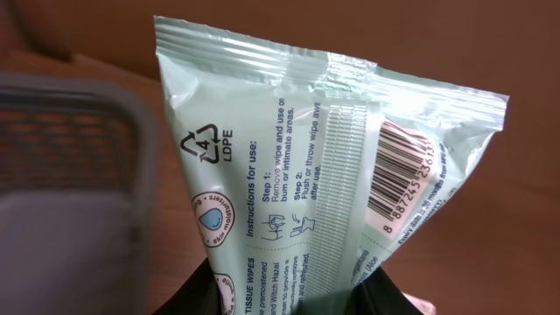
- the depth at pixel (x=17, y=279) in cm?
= 40.0
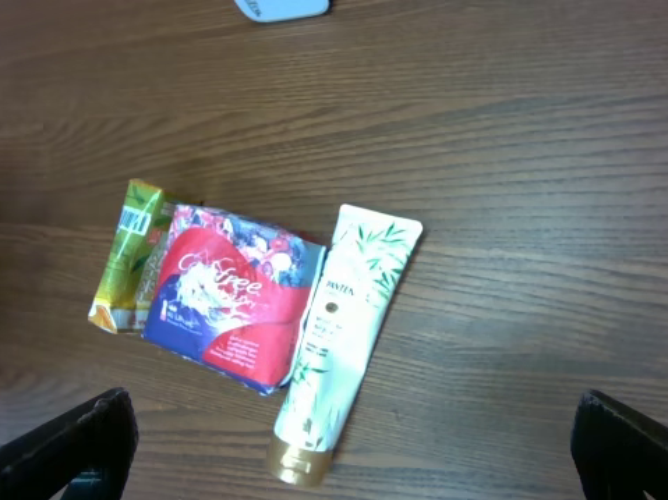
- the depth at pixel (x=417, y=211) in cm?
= 36.5
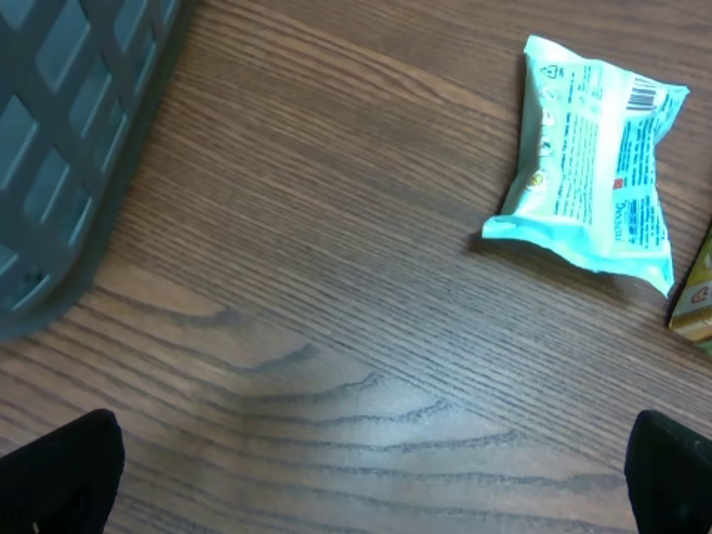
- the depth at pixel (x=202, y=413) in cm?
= 19.6
